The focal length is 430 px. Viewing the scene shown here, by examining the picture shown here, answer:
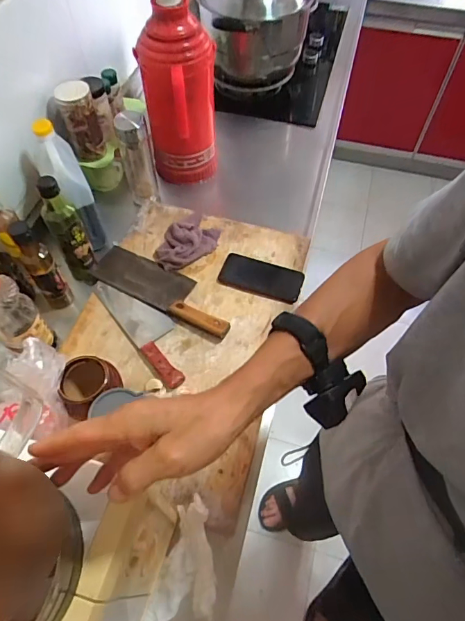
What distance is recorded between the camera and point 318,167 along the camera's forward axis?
1.30m

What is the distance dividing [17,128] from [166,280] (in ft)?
1.40

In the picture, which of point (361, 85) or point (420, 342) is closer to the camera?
point (420, 342)

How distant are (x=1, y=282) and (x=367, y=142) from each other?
196.0 cm

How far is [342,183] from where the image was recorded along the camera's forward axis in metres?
2.21

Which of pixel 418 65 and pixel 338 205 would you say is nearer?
pixel 418 65

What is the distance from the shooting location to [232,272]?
2.832ft

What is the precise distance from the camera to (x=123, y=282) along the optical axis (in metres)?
0.83

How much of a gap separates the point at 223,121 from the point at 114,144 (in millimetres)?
342

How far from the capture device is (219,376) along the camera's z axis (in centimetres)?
75.0

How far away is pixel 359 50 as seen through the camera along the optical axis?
5.437 ft

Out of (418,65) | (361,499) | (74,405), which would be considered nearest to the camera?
(361,499)

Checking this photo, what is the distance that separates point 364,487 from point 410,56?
1.79 m

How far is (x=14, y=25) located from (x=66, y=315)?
0.54 metres

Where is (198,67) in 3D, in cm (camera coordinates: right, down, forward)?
(-6.7, -48.1, 84.4)

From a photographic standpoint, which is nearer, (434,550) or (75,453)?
(75,453)

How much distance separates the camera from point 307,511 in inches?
51.81

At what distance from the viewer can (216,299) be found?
2.762 ft

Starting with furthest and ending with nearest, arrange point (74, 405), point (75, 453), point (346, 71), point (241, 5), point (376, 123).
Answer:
point (376, 123) → point (346, 71) → point (241, 5) → point (74, 405) → point (75, 453)

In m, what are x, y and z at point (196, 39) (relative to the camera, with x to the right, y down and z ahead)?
(-0.070, -0.520, 0.821)

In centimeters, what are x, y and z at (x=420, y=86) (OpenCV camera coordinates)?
(79.6, -94.6, 180.5)

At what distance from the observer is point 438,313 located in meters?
0.35

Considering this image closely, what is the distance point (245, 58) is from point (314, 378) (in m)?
0.99
